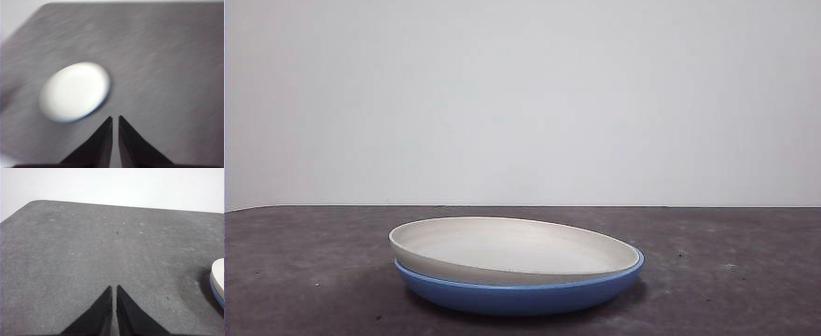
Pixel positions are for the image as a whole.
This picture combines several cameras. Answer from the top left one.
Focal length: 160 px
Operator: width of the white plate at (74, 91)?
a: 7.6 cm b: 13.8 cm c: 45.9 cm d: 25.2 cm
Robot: d
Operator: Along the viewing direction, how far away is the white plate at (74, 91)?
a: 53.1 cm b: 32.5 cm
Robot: a
